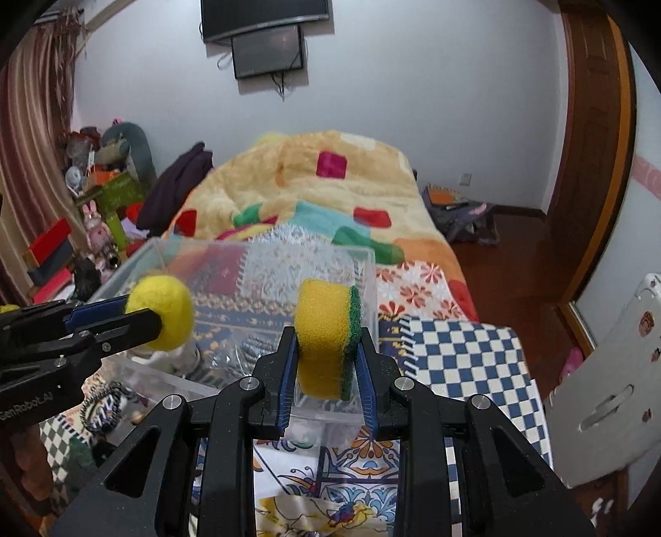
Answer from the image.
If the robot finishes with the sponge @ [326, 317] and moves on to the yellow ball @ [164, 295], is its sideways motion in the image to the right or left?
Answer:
left
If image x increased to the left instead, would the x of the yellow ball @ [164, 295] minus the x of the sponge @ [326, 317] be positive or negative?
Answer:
positive
